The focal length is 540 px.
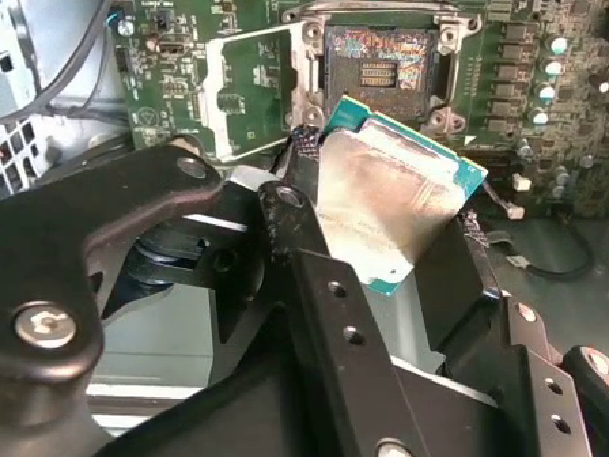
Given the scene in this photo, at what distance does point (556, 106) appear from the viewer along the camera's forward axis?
29.4 centimetres

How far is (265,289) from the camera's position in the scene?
0.096 m

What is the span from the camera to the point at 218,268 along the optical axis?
11.0cm

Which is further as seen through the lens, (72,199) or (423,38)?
(423,38)

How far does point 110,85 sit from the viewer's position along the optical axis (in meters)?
0.326

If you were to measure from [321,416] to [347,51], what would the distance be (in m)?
0.246

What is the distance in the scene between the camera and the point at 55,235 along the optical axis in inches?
2.97

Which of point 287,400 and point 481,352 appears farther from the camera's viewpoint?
point 481,352

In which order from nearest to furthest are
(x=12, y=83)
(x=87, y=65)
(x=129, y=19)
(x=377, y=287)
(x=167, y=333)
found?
1. (x=377, y=287)
2. (x=12, y=83)
3. (x=167, y=333)
4. (x=129, y=19)
5. (x=87, y=65)

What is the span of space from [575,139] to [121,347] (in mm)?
271

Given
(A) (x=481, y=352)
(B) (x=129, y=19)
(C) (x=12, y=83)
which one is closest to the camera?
(A) (x=481, y=352)

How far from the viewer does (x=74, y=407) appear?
0.064 m

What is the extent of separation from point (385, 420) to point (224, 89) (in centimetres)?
26.6

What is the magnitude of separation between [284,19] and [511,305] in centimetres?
21.4

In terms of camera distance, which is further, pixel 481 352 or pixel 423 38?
pixel 423 38

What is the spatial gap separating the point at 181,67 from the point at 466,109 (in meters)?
0.160

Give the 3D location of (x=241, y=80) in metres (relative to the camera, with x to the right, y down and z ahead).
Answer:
(-0.034, -0.081, 0.302)

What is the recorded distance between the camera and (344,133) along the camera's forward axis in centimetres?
13.5

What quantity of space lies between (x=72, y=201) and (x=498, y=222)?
0.979 feet

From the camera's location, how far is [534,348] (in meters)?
0.104

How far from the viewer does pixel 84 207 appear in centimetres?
8.3

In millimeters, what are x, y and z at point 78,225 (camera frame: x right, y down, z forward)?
(-32, 0, 79)

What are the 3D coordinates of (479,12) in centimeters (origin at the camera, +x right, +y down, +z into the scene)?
(8.9, -11.0, 27.0)
